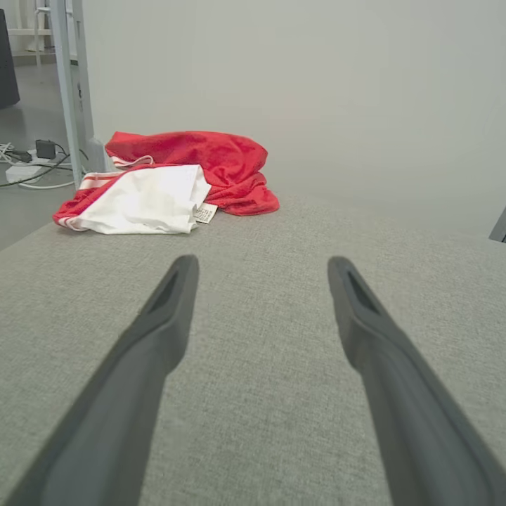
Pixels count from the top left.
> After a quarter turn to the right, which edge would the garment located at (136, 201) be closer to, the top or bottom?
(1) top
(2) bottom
(1) top
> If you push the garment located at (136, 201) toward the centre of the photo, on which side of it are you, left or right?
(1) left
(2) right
(1) left
